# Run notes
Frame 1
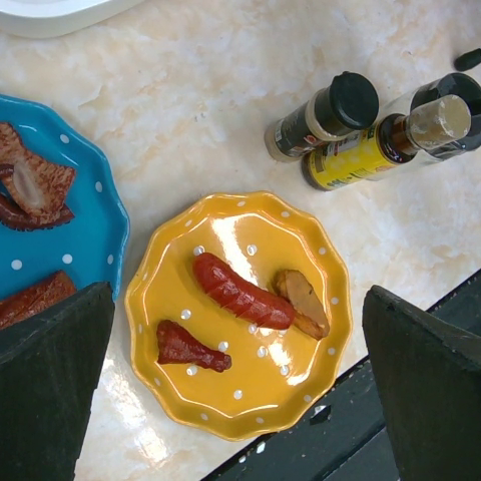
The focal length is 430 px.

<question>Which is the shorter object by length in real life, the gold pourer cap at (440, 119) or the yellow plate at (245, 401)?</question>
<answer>The gold pourer cap</answer>
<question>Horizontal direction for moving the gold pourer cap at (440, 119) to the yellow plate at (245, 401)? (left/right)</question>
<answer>Left</answer>
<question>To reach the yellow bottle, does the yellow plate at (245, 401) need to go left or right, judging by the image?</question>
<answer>Right</answer>
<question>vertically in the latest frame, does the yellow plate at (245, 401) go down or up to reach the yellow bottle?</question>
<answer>Up</answer>
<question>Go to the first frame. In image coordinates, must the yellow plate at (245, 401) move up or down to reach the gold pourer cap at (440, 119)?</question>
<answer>Up</answer>
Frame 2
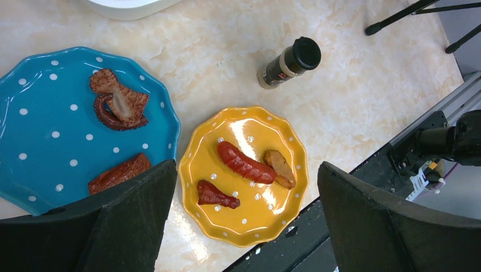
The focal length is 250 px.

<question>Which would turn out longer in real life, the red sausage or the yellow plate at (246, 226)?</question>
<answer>The yellow plate</answer>
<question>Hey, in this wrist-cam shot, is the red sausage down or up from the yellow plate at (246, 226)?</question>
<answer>Up</answer>
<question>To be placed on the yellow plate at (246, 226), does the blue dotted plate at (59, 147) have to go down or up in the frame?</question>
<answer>Down</answer>
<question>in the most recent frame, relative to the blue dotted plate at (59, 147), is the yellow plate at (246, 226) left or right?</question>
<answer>Right</answer>
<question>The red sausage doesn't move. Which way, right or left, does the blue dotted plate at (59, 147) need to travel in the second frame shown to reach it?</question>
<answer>Right</answer>
